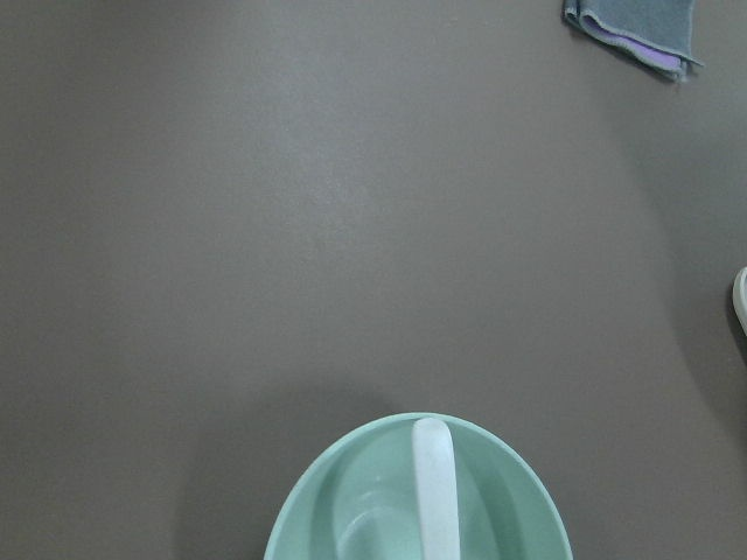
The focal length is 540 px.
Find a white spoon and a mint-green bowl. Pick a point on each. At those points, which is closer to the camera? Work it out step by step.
White spoon: at (432, 436), depth: about 22.3 cm
Mint-green bowl: at (351, 508), depth: about 26.2 cm
Depths: 22.3 < 26.2
Closer: white spoon
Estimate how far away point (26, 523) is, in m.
0.226
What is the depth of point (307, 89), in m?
0.343
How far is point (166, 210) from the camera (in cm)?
28.9
